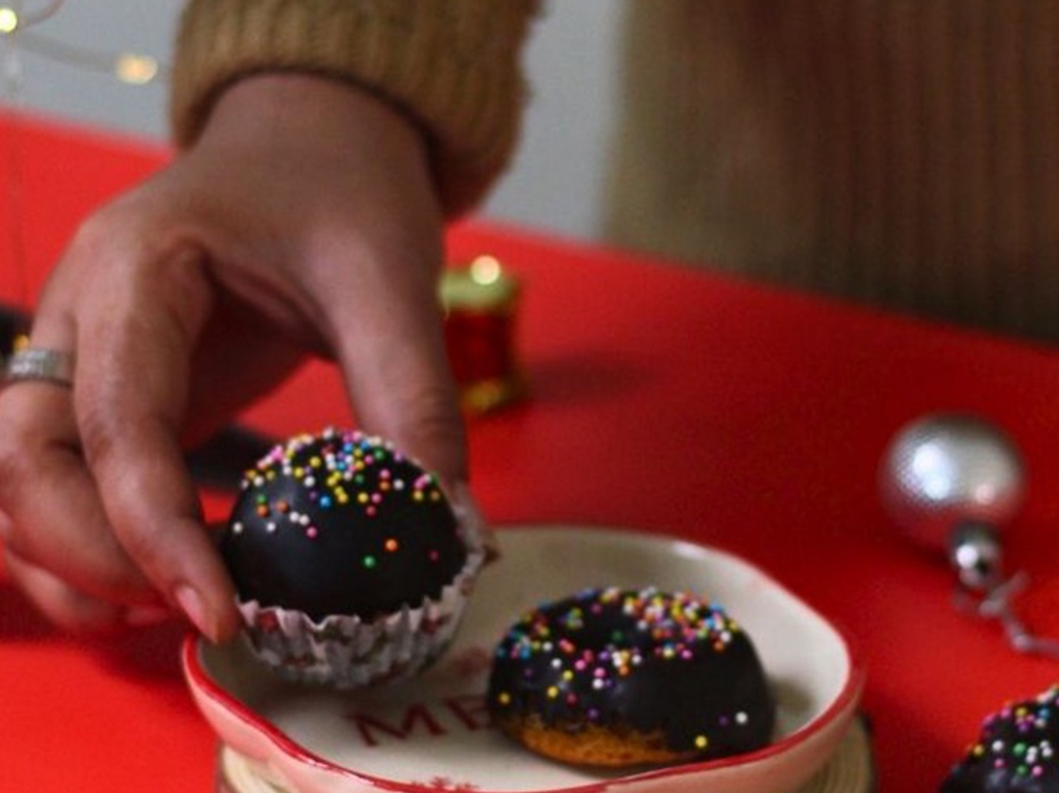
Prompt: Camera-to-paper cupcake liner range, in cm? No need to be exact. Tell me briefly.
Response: Roughly 82 cm from the viewpoint.

